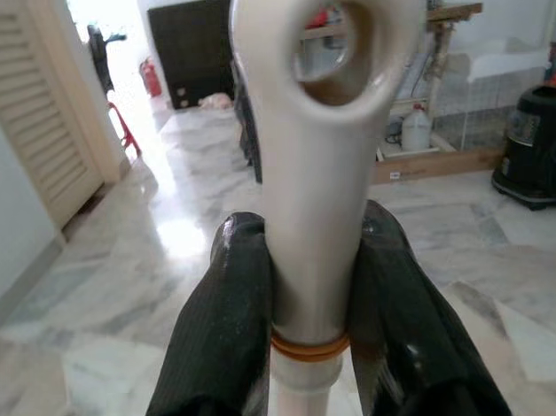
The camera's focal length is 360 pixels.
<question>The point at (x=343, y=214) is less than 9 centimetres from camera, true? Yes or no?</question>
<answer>Yes</answer>
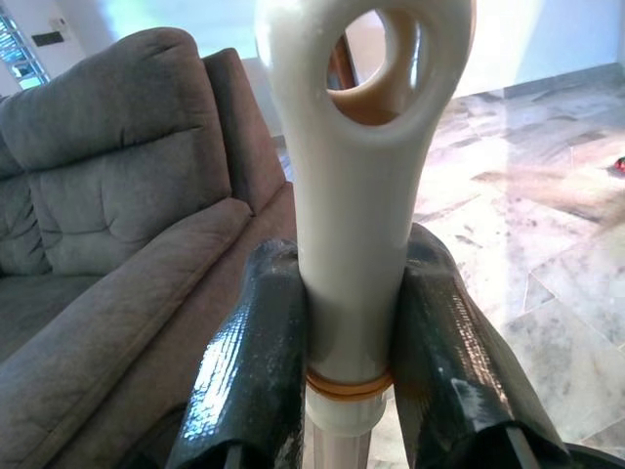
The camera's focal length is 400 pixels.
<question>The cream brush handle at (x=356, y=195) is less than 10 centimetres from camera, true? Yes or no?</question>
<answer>Yes</answer>
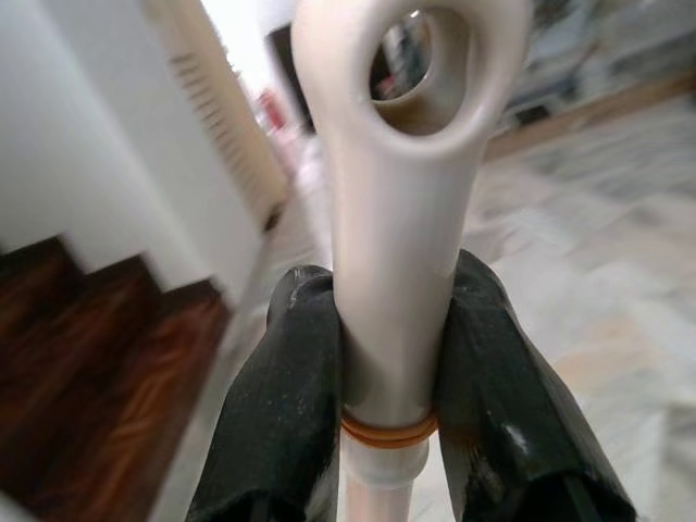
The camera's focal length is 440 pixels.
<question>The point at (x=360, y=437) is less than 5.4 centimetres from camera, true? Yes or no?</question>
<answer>No</answer>
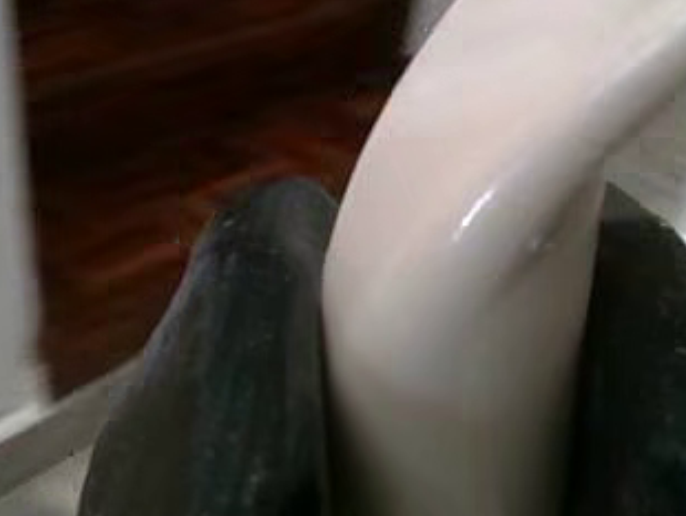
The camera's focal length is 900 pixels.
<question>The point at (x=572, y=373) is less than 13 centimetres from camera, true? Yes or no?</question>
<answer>Yes</answer>
